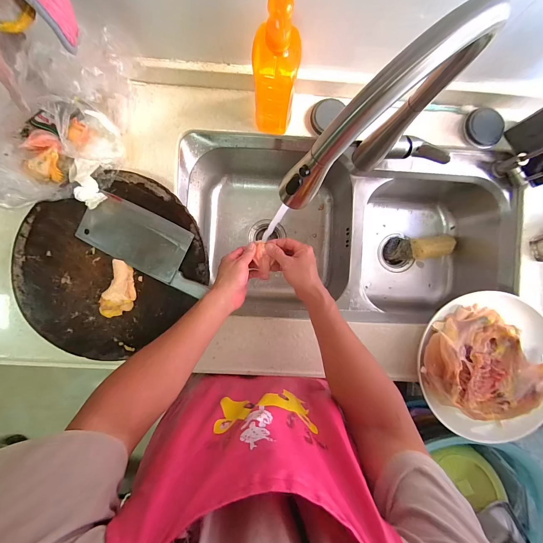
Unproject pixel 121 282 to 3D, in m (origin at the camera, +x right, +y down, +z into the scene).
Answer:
(-0.282, 0.022, 0.515)

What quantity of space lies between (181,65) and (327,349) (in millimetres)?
595

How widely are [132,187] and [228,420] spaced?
0.45 meters

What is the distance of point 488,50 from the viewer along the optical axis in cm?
55.6

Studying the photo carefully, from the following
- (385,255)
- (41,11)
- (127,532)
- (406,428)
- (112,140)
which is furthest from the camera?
(385,255)

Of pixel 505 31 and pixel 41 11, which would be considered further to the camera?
pixel 505 31

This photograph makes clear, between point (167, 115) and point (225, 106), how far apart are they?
123mm

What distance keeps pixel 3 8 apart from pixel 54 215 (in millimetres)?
352

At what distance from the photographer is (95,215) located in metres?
0.53

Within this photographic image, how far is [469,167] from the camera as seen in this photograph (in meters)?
0.61

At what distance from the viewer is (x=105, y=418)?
0.32 meters

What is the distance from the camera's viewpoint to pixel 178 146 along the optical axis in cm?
58.4

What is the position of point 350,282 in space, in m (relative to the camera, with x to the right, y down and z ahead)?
(0.181, 0.024, 0.628)

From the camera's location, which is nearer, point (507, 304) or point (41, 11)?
point (41, 11)

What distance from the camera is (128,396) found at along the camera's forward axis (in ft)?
1.11

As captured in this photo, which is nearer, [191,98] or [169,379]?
[169,379]

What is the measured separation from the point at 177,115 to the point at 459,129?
0.61 metres

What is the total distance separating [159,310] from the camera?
0.53 metres

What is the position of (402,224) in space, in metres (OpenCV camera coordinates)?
(0.383, -0.137, 0.801)

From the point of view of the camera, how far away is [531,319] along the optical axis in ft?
1.86

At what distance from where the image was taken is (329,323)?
45.6 centimetres

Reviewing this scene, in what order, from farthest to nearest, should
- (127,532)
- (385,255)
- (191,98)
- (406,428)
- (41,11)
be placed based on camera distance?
1. (385,255)
2. (191,98)
3. (406,428)
4. (41,11)
5. (127,532)

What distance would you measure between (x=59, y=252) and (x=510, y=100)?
3.147ft
